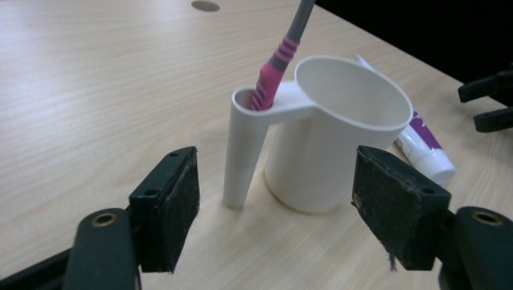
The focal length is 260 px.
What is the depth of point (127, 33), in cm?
34.2
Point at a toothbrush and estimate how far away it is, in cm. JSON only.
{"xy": [272, 69], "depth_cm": 12.0}
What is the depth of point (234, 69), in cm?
33.2
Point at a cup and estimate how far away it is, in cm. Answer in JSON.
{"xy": [313, 148], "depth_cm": 15.9}
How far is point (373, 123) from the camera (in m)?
0.195
